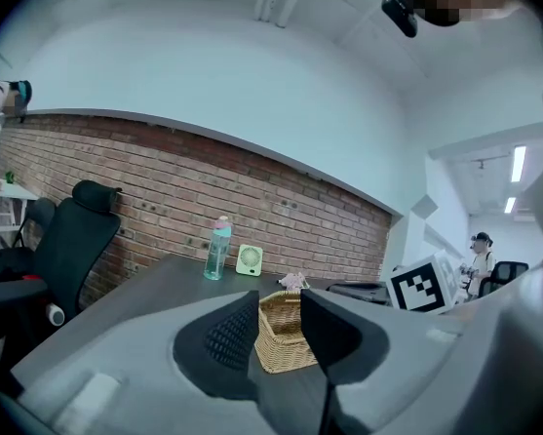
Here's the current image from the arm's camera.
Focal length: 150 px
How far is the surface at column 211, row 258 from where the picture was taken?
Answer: By my estimate, the surface at column 211, row 258 is 59.7 cm from the camera.
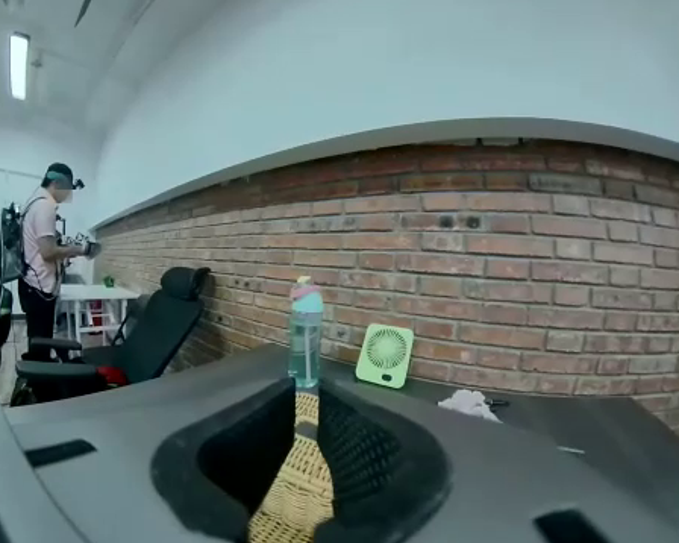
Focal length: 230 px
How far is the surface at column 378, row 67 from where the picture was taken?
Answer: By my estimate, the surface at column 378, row 67 is 54.9 cm from the camera.
